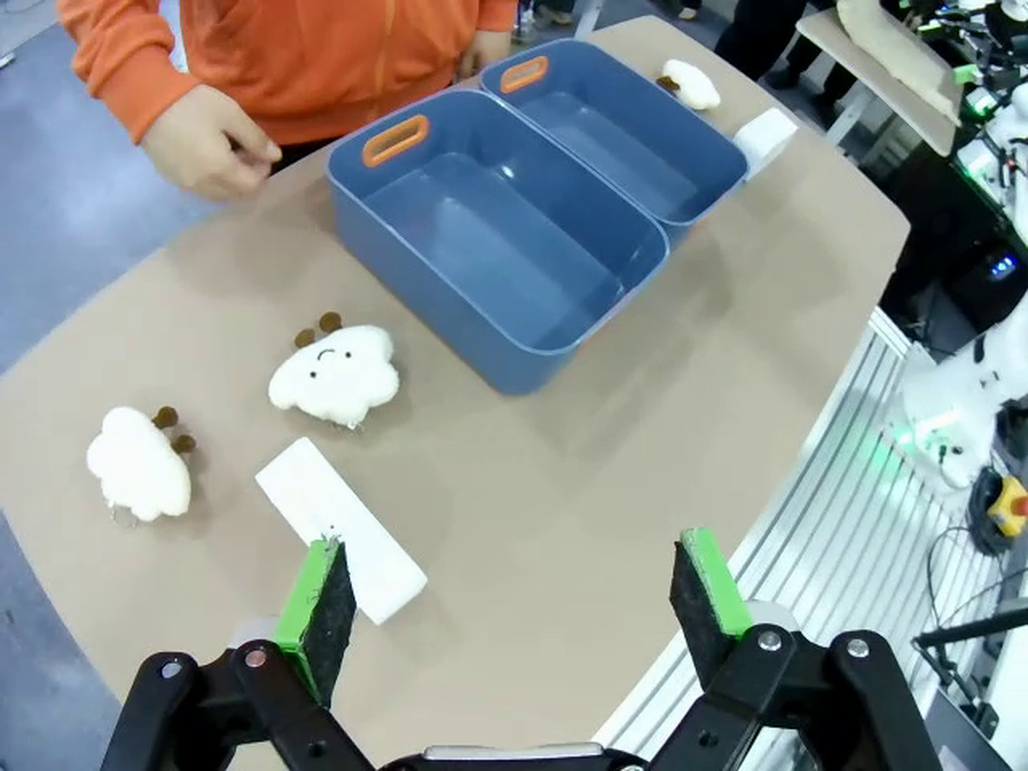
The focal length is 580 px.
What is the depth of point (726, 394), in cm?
56.4
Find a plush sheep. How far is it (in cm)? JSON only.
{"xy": [341, 376], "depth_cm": 43.7}
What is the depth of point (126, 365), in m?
0.44
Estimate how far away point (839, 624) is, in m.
0.64
